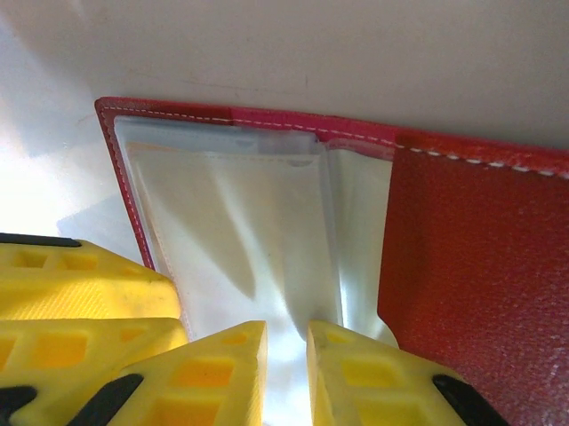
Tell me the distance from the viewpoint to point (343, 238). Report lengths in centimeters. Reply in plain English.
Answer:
Around 7.5 cm.
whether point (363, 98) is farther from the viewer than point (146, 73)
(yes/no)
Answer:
no
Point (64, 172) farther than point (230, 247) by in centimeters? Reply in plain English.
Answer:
7.8 cm behind.
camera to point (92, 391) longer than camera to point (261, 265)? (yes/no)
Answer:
no
